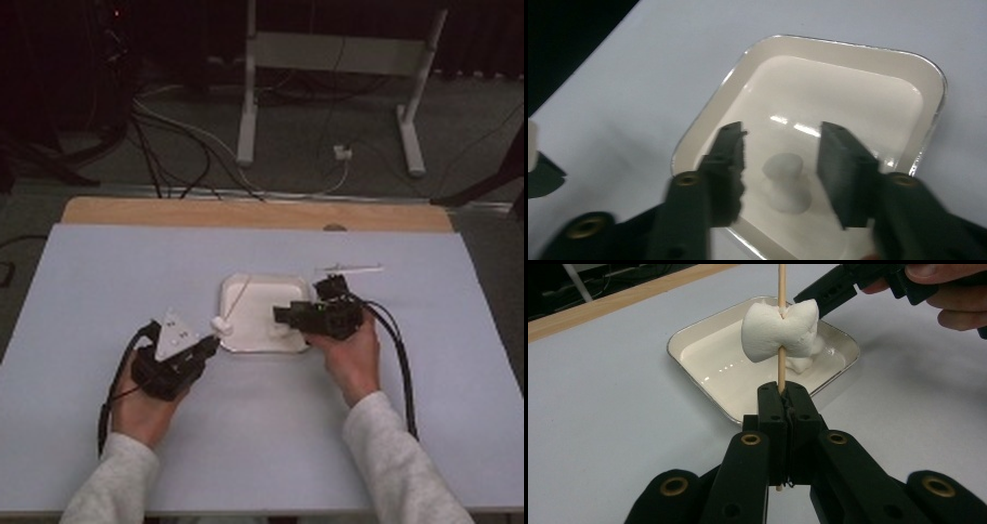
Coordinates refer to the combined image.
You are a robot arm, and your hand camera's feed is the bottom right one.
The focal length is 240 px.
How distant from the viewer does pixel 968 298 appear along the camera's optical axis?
0.530 ft

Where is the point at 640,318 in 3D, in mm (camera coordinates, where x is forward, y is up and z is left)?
(300, 97, 150)

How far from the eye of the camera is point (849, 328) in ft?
0.91

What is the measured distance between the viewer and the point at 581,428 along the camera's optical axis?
0.20 meters

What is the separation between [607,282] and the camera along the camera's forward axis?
163.8 cm

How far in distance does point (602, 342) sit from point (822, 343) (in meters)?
0.25

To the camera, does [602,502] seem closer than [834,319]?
Yes

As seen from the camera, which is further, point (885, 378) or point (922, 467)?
point (885, 378)

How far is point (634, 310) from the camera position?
0.31 meters

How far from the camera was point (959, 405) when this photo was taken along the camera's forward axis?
0.20 metres

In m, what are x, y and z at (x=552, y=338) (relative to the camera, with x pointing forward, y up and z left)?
(0.279, 0.067, 0.245)

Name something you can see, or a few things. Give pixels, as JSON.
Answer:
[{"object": "wooden skewer", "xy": [781, 285]}]

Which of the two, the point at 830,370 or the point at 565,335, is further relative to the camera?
the point at 565,335

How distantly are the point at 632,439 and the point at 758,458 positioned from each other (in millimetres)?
163

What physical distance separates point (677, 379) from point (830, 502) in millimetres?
198

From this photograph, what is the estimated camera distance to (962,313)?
0.17 m

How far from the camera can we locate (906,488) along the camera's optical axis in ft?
0.19

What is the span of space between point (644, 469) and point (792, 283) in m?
0.31
